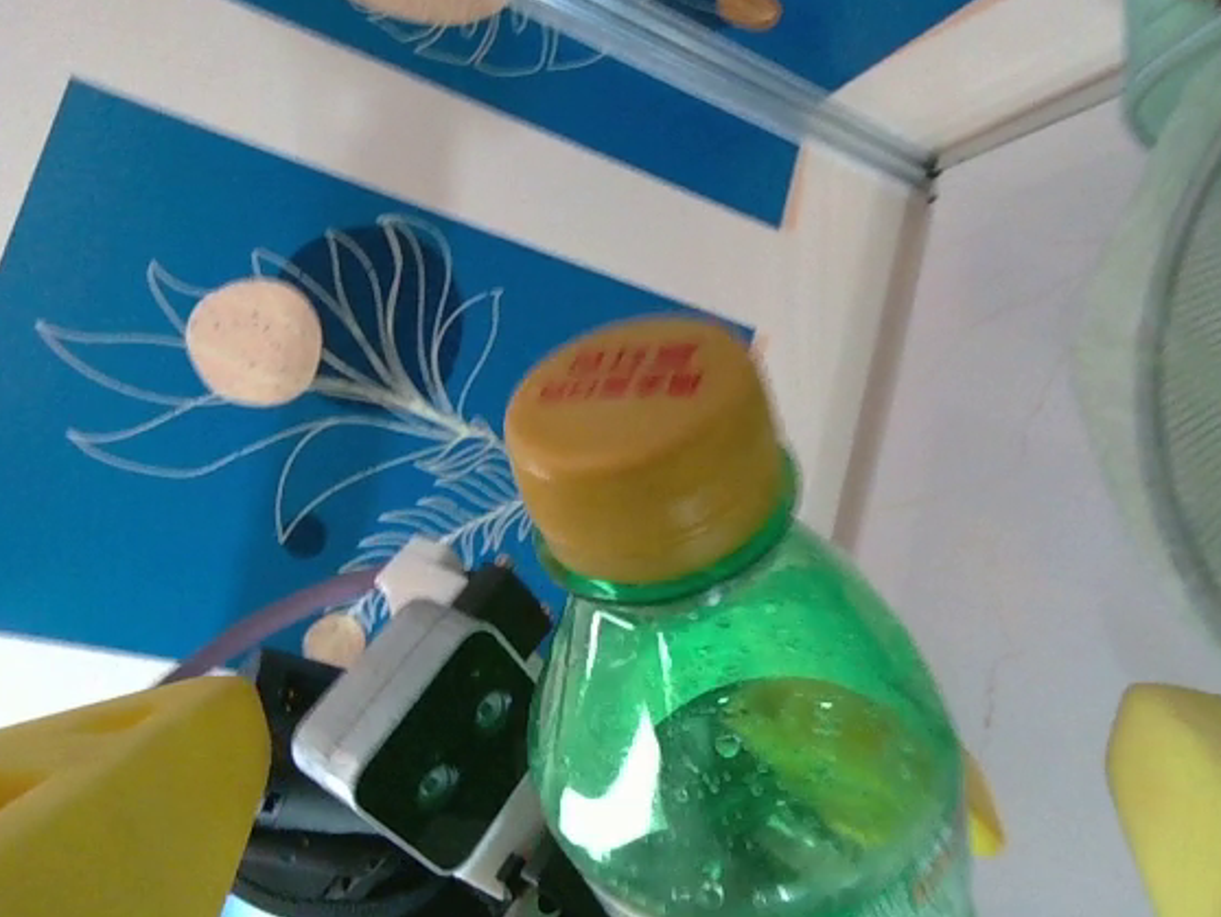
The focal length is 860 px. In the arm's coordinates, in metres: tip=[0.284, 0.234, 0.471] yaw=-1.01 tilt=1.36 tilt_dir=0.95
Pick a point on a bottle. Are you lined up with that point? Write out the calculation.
Bottle: at (747, 758)
Going straight down, the gripper lands at: (777, 738)
Offset right in the picture ≈ -0.004 m
Offset up in the picture ≈ -0.001 m
Picture right, in the arm's axes = (cos(yaw), sin(yaw)) = (cos(-1.01), sin(-1.01)) = (0.532, -0.847)
Picture up, in the arm's axes = (-sin(yaw), cos(yaw)) = (0.847, 0.532)
Move = offset right × picture right + offset up × picture up = -0.004 × (0.532, -0.847) + (-0.001) × (0.847, 0.532) = (-0.003, 0.003) m
New position = tip + move = (0.284, 0.234) + (-0.003, 0.003) = (0.281, 0.237) m
Length of the move = √((-0.003)² + 0.003²) = 0.004 m
Lined up (within 0.02 m)? 0.004 < 0.02, so yes
